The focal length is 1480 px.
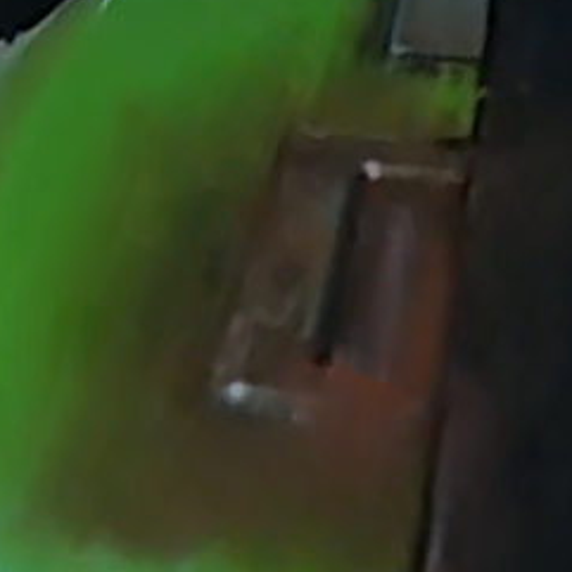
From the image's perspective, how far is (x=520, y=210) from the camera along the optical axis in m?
0.836

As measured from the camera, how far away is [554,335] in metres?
0.904

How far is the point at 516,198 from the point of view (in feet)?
2.750

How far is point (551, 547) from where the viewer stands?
1.000 metres
